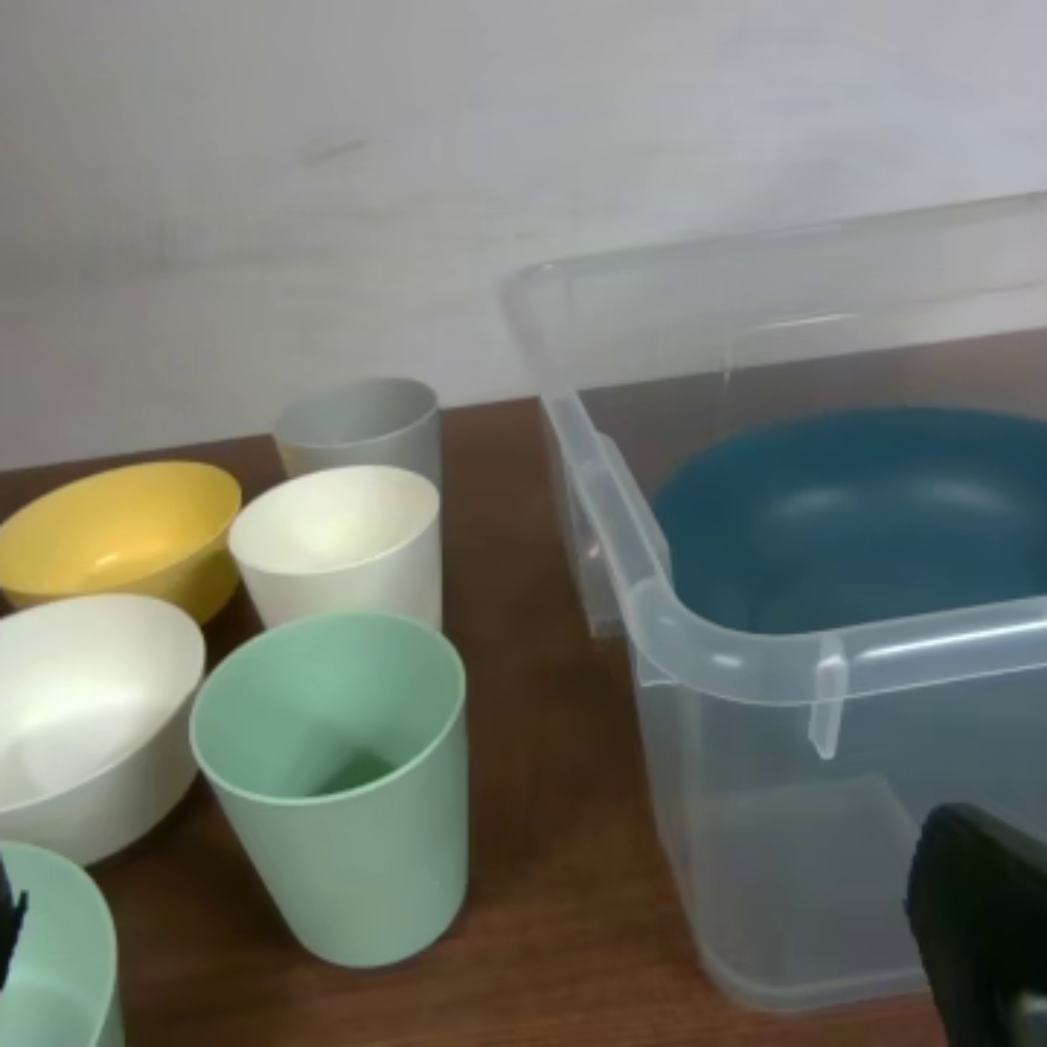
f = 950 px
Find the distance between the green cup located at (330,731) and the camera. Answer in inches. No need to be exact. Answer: Somewhere near 12 inches.
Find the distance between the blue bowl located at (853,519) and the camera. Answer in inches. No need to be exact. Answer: Somewhere near 16 inches.
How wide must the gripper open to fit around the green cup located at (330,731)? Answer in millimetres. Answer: I'd put it at 64 millimetres.
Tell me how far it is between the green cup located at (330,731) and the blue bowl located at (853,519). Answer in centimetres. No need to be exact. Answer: The distance is about 25 centimetres.
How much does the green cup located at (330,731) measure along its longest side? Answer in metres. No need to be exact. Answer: Around 0.10 metres, longest side.
